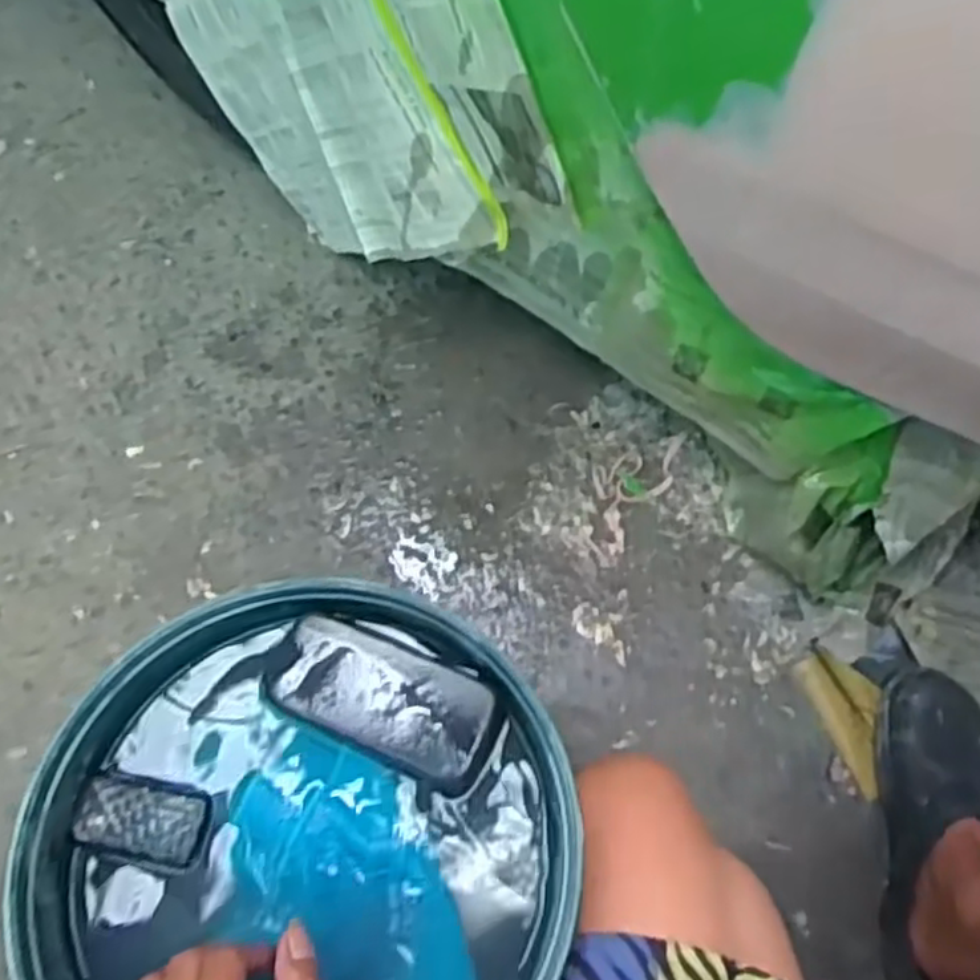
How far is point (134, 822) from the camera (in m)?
0.54
